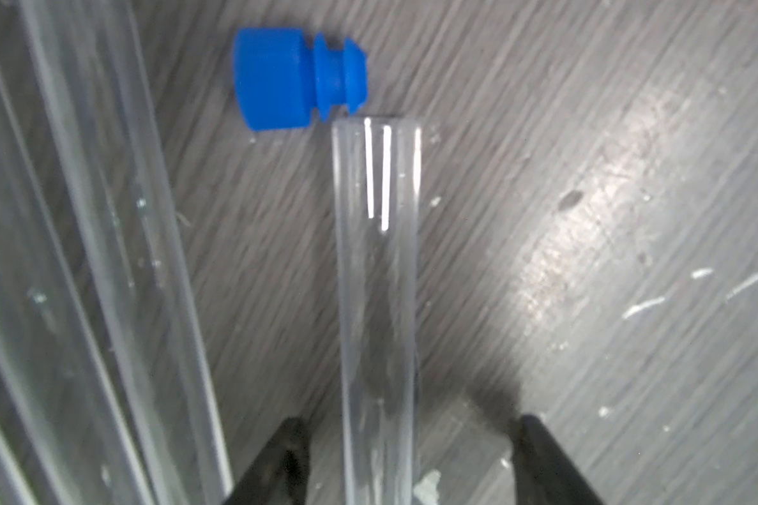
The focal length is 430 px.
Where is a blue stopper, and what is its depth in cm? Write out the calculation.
Position in the image: (290, 77)
Endpoints: (234, 79), (366, 79)
Apparent span = 366 − 234 = 132 px
True span ≈ 2.1 cm
Depth = focal length × true span ÷ apparent span = 430 × 2.1 ÷ 132 = 6.8 cm
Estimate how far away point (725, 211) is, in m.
0.088
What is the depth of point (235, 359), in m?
0.094
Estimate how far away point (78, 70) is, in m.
0.079
